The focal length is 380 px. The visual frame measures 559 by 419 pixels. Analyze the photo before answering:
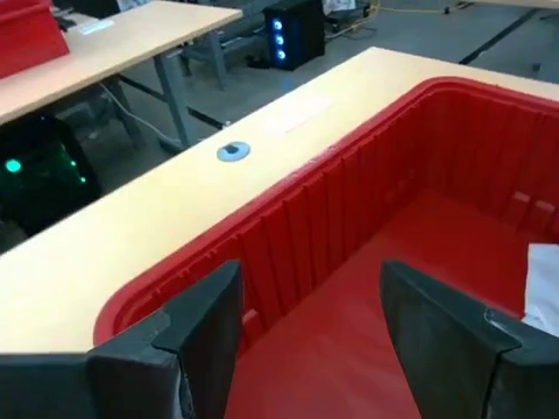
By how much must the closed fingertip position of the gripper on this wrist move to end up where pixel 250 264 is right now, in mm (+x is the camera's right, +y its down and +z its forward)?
(-39, 37, 279)

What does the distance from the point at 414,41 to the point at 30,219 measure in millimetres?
3370

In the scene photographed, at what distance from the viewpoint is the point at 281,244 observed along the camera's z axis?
41.3 centimetres

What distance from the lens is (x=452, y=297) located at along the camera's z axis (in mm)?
78

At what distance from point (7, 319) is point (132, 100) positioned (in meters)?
3.098

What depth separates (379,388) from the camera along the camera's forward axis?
402mm

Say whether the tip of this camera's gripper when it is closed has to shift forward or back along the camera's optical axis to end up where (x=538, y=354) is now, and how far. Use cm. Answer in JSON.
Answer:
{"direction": "back", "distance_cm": 5.3}

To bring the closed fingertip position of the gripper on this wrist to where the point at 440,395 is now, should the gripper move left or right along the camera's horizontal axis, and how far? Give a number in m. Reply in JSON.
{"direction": "right", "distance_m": 0.023}

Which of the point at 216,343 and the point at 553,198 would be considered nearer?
the point at 216,343

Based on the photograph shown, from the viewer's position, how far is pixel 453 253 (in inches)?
21.05

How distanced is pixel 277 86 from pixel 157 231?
2.747 m

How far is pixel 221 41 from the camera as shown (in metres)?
3.369

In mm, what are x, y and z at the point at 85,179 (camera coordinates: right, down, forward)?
(-1157, -177, 2228)

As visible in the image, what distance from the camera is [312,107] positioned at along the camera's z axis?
0.951 metres

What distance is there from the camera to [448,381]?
7.1cm

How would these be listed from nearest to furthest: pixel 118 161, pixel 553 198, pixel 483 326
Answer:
pixel 483 326
pixel 553 198
pixel 118 161

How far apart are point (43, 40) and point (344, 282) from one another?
175.3 cm

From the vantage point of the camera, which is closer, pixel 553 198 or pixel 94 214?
pixel 553 198

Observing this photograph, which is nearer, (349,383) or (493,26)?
(349,383)

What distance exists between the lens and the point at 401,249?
0.549 meters

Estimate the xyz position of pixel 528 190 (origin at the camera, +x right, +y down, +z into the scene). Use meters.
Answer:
(0.344, -0.027, 0.522)

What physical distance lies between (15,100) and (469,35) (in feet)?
11.805

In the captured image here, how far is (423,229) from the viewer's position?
22.63 inches

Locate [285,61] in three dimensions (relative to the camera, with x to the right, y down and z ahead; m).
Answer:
(0.056, -1.340, 3.415)

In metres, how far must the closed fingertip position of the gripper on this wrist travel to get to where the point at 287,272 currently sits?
0.339

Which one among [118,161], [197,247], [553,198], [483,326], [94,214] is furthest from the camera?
[118,161]

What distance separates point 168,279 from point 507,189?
48.5 cm
